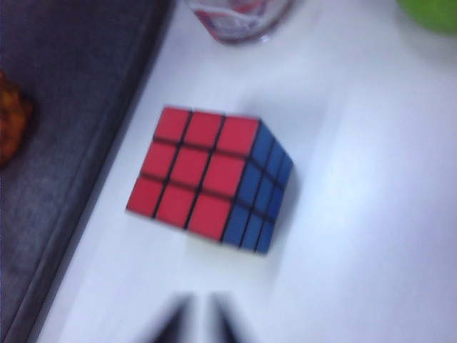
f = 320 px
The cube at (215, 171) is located 2.4 inches from the end effector's fingertips.
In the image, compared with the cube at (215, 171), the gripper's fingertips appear lower.
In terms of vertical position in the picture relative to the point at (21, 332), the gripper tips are further up.
